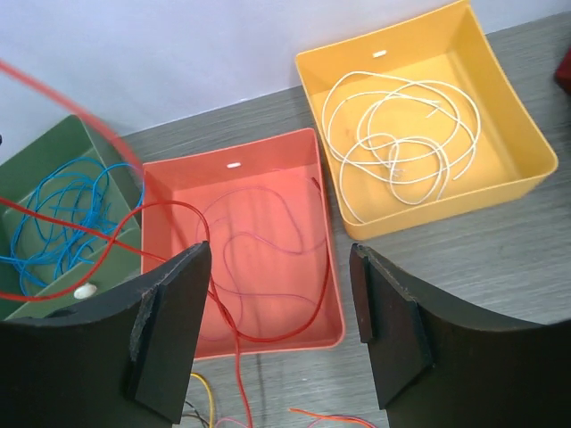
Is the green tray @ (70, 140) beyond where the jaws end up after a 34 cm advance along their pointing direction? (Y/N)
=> N
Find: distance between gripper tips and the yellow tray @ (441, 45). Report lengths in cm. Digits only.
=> 36.3
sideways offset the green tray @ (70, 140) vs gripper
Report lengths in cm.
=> left 27.4
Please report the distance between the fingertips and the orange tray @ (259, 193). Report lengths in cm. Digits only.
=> 25.0
